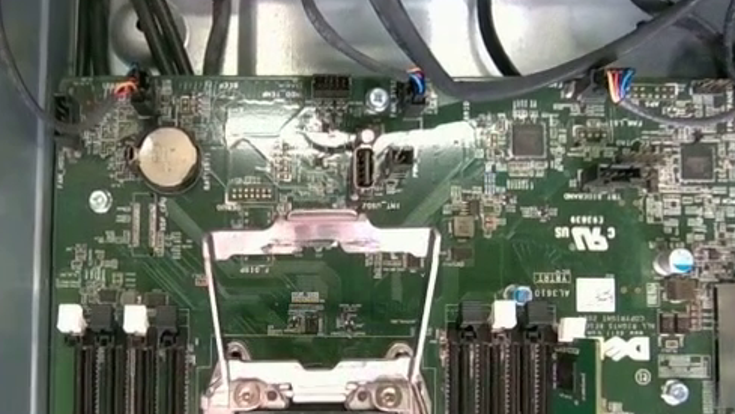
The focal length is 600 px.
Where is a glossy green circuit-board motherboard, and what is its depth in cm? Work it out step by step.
Position in the image: (547, 203)
Opposite edges: (53, 359), (712, 363)
Apparent span = √((712 - 53)² + (363 - 359)²) = 659 px
Actual span ≈ 22.2 cm
Distance from the camera = focal length × actual span / apparent span = 600 × 22.2 / 659 = 20.2 cm
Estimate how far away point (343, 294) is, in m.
0.202
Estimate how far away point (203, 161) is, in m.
0.204
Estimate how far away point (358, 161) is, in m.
0.194
